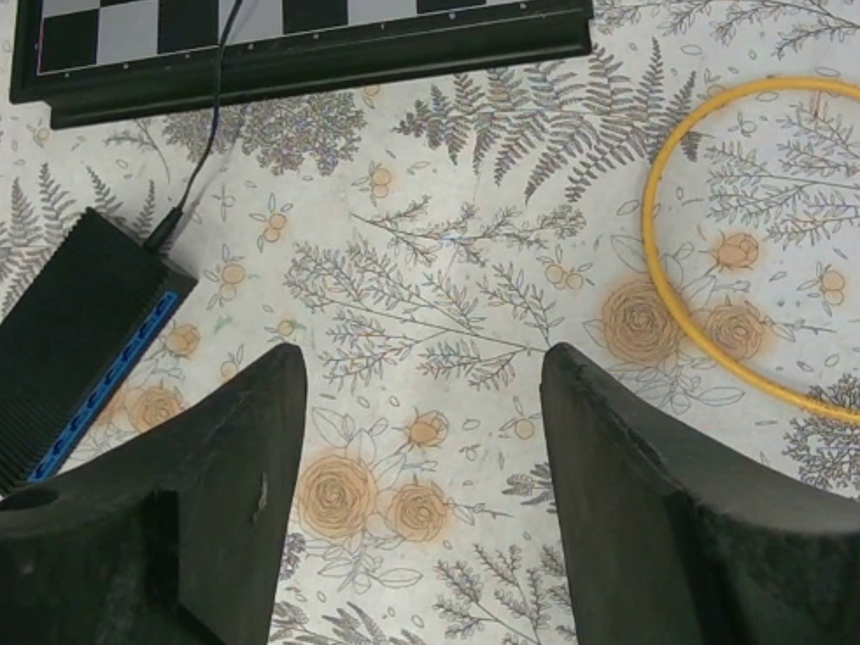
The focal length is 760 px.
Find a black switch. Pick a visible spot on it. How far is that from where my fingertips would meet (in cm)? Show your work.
Where the fingertips would meet: at (421, 359), depth ~ 14.9 cm
Black switch: at (53, 354), depth ~ 38.5 cm
Forward = object depth - fingertip depth = 38.5 - 14.9 = 23.6 cm
Right of the fingertips ~ -19.0 cm
Down from the fingertips ~ 2.7 cm
Distance = sqrt(forward**2 + right**2 + down**2) = sqrt(23.6**2 + (-19.0)**2 + 2.7**2) = 30.4 cm
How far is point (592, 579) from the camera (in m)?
0.104
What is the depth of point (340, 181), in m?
0.410
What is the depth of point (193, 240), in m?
0.417
